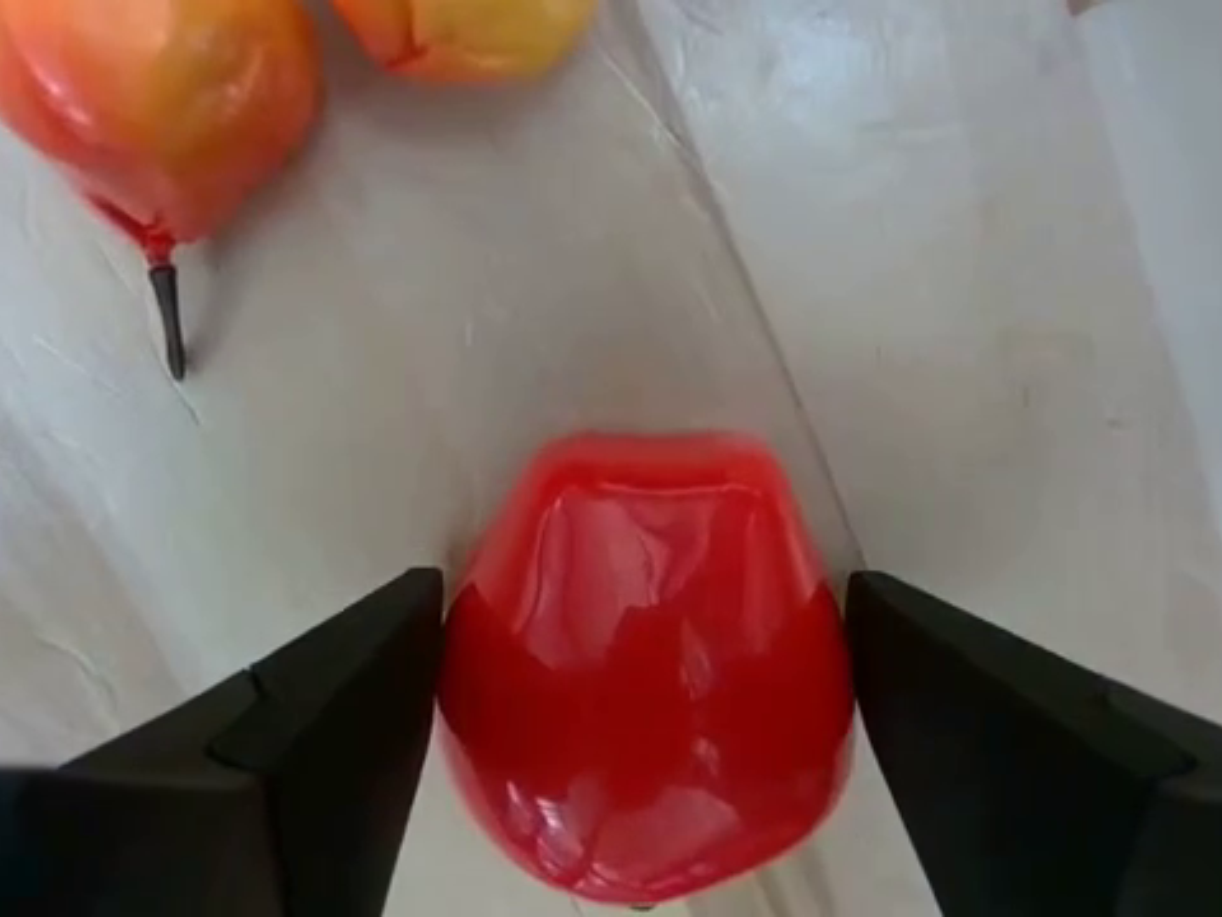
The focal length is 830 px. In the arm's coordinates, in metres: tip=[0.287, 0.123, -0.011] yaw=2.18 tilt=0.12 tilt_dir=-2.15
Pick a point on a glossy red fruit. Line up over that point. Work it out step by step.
Glossy red fruit: pixel (645, 691)
Going straight down, the gripper lands at: (651, 605)
Gap right in the picture ≈ -0.001 m
Gap up in the picture ≈ -0.002 m
Picture right, in the arm's axes = (cos(yaw), sin(yaw)) = (cos(2.18), sin(2.18)) = (-0.572, 0.820)
Picture up, in the arm's axes = (-sin(yaw), cos(yaw)) = (-0.820, -0.572)
Move = gap right * picture right + gap up * picture up = -0.001 * (-0.572, 0.820) + (-0.002) * (-0.820, -0.572) = (0.002, 0.000) m
New position = tip + move = (0.287, 0.123) + (0.002, 0.000) = (0.289, 0.123) m
Length of the move = sqrt(0.002^2 + 0.000^2) = 0.002 m
Already lined up (within 0.02 m)? 0.002 < 0.02, so yes
